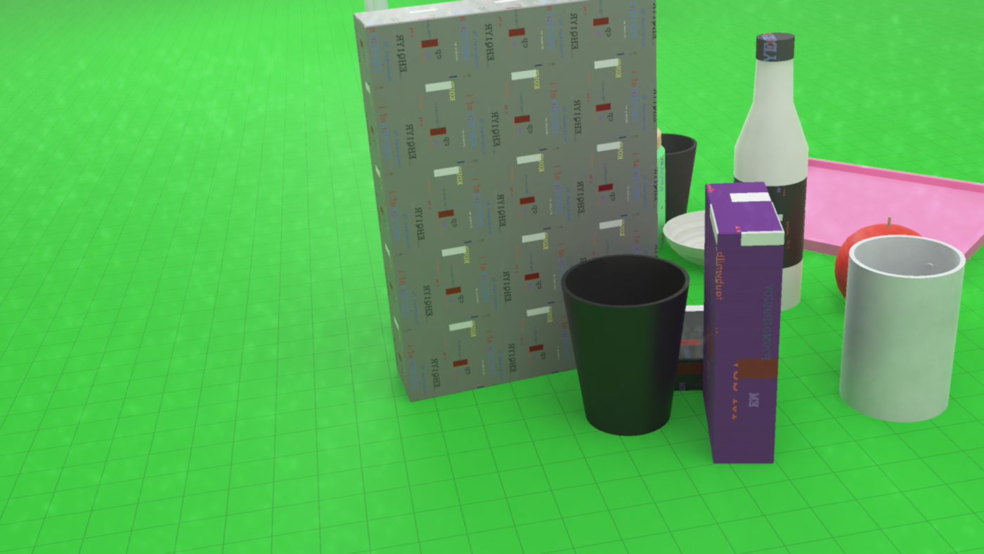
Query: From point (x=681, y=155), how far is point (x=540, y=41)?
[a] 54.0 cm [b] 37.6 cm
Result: b
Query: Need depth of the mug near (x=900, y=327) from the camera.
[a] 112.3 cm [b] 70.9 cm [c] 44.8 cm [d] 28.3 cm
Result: b
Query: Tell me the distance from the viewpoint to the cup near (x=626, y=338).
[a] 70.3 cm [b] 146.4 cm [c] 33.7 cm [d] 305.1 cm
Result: a
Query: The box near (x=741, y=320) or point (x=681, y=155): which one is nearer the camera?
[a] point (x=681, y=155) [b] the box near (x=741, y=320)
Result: b
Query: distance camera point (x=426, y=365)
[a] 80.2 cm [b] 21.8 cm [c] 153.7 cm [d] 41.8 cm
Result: a
